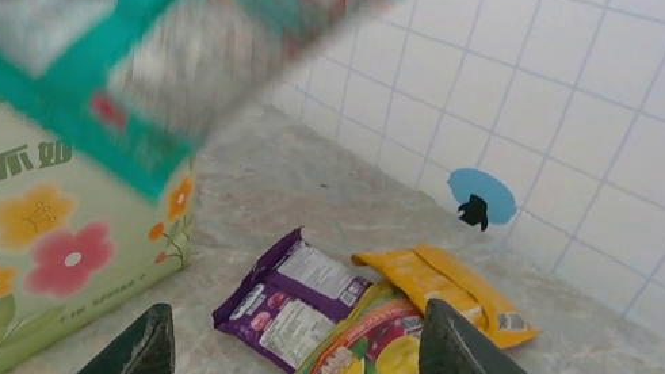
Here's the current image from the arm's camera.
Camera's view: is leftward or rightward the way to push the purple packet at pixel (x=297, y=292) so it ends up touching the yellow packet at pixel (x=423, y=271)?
rightward

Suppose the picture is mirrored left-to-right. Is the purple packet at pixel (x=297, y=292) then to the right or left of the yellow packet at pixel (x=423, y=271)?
right

